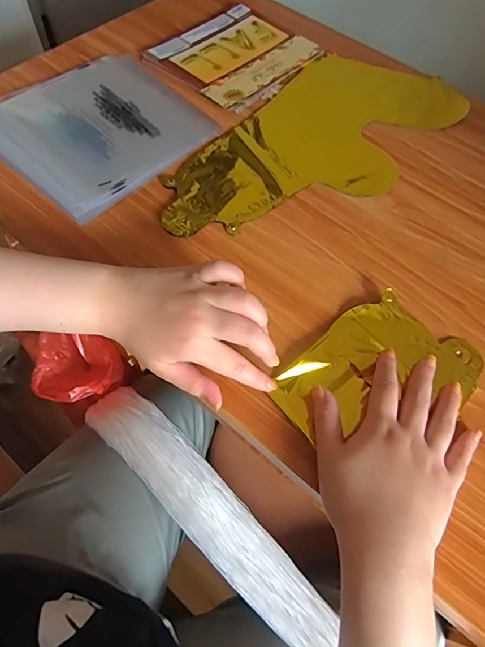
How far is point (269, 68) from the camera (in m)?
0.559
